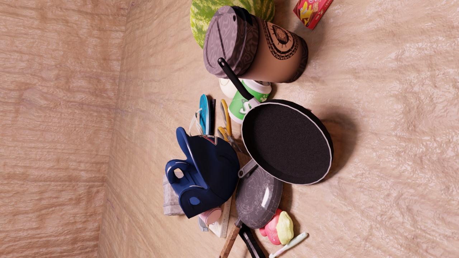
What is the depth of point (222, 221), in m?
1.093
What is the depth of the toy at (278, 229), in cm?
84.7
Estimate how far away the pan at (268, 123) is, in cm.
74.9
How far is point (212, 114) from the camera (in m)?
1.234
